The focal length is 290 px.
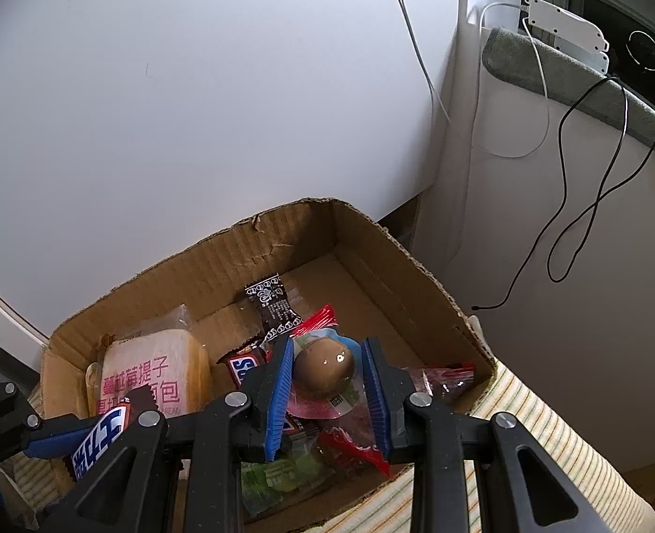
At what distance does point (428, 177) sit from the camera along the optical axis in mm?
481

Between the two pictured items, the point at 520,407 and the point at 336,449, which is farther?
the point at 520,407

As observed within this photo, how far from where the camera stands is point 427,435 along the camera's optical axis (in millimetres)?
62

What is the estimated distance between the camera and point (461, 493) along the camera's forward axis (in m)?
0.042

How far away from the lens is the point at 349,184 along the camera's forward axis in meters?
0.362

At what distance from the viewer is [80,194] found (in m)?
0.150

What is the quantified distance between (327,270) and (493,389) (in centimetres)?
15.5

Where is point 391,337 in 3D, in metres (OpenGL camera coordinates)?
(0.045, -0.049, -0.192)

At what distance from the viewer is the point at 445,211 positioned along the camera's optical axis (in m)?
0.526

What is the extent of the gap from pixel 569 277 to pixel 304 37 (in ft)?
1.631

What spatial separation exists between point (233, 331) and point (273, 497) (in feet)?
0.398

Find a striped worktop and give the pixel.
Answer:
(552, 449)

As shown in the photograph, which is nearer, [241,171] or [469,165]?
[241,171]

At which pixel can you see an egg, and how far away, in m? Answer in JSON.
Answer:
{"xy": [325, 367], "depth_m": 0.108}

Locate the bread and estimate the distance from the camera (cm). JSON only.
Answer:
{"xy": [154, 379], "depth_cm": 13.1}

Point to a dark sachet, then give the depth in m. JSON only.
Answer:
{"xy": [273, 306], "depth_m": 0.200}

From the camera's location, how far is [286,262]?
224 millimetres

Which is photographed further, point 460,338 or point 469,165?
point 469,165

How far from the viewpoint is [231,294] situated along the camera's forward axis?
213 mm

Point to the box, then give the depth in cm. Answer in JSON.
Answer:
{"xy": [210, 276], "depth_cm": 19.5}

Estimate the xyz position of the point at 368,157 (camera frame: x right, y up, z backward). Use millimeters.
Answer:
(53, 141, -353)

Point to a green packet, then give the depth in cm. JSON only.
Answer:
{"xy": [285, 477], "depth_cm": 13.1}

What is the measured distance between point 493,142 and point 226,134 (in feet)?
1.264
